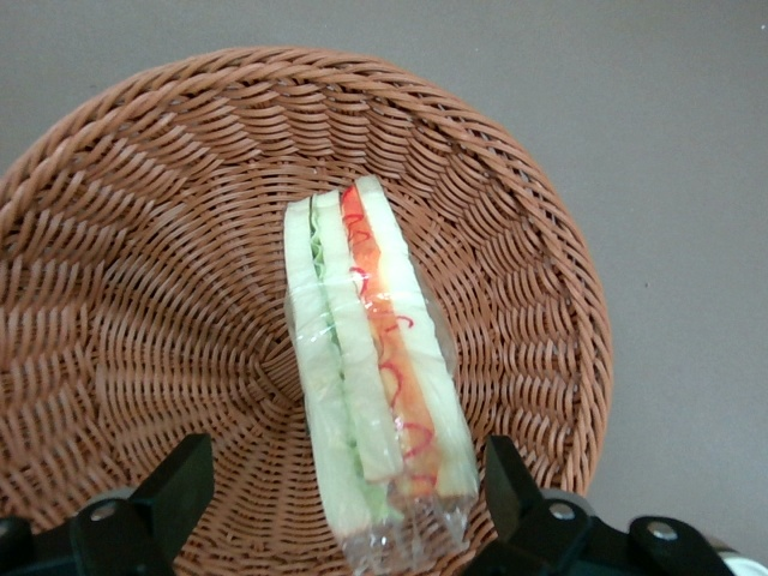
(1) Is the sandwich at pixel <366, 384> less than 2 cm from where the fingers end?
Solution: no
